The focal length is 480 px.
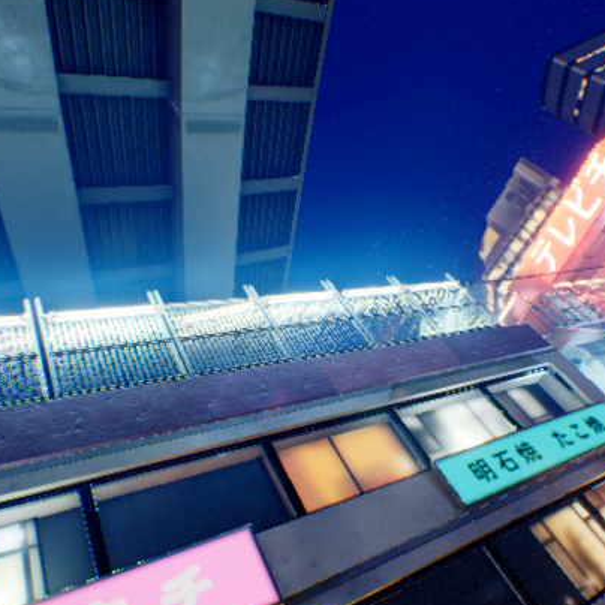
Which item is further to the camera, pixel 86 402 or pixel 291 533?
pixel 86 402

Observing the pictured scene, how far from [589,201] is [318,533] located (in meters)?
46.7

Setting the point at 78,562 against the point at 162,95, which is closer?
the point at 78,562

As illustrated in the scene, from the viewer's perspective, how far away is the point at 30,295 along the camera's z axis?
57.9 feet

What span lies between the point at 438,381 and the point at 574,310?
73.5 ft

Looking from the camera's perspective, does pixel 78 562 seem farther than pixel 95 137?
No

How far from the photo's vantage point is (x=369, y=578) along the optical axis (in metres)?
6.23

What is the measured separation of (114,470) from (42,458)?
949 mm

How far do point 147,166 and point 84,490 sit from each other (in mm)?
14111

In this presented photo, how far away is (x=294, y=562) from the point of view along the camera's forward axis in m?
6.21

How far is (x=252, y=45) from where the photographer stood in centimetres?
1751

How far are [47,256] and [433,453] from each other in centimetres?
1431

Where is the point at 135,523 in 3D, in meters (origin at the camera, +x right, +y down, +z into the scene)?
(-2.43, 3.26, 6.85)

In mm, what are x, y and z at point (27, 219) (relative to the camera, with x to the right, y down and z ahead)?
(-8460, -2411, 16126)

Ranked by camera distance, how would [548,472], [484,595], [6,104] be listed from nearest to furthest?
[484,595], [548,472], [6,104]

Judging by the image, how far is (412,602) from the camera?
671cm

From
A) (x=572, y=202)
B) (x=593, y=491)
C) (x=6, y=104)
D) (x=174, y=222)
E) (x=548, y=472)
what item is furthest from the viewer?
(x=572, y=202)

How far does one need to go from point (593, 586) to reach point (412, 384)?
491cm

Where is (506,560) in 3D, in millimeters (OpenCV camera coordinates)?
(3600, 4557, 7647)

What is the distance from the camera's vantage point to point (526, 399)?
1145cm

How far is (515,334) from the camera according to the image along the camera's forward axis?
12.5 metres

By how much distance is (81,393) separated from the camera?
788cm

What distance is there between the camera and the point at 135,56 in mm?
16301
